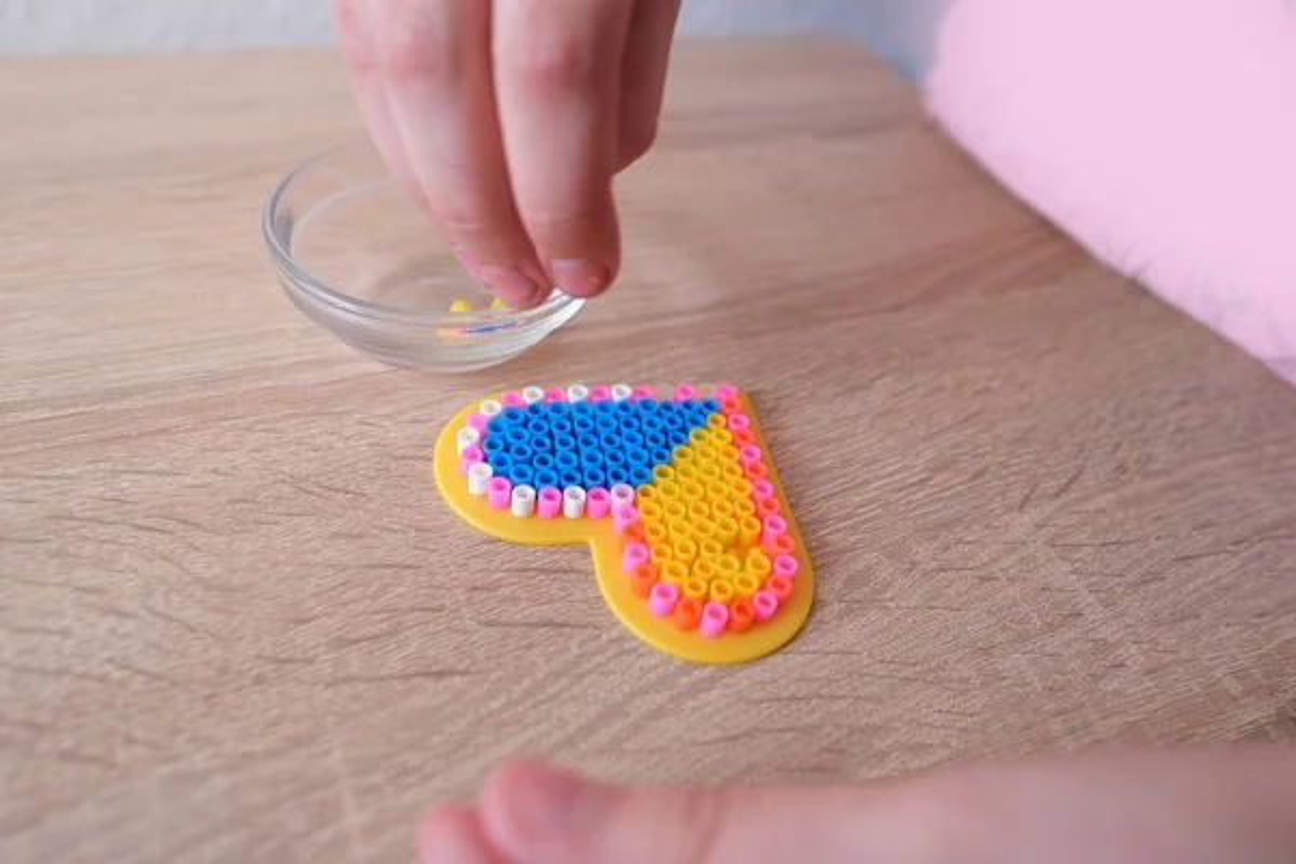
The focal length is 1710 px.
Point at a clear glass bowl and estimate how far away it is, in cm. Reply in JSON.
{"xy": [389, 271], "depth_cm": 44.1}
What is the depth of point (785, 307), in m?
0.443
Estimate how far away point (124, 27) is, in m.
0.525
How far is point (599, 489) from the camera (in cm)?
37.4
